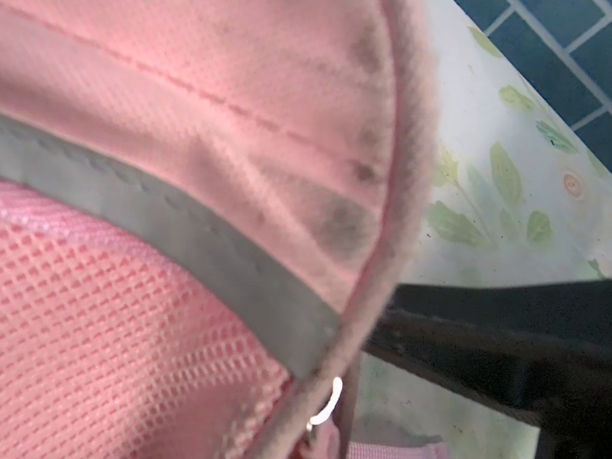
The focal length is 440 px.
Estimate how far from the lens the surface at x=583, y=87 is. approximately 538 mm
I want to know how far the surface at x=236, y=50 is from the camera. approximately 65 mm
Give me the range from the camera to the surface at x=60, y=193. approximately 56 mm
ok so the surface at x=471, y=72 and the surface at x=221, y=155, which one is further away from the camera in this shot the surface at x=471, y=72
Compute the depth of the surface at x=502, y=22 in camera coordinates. approximately 542 mm
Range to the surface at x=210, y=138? approximately 63 mm
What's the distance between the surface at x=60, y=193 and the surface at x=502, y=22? approximately 559 mm
